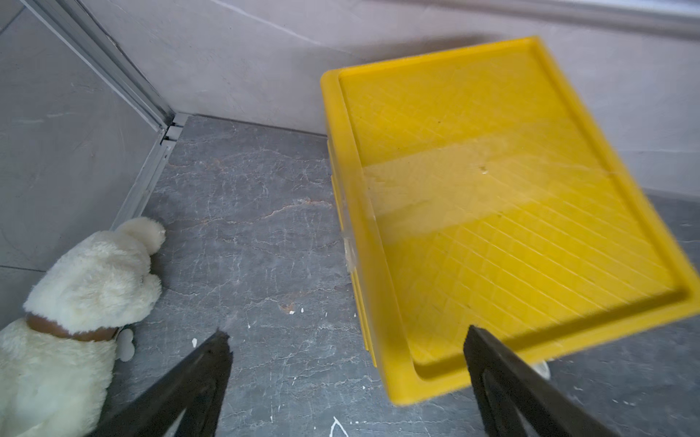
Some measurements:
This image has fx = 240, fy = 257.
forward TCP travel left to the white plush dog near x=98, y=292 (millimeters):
125
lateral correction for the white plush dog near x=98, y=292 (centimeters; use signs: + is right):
-26
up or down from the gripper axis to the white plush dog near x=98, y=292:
down
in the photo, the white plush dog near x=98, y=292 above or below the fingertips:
above
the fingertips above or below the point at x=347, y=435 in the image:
above
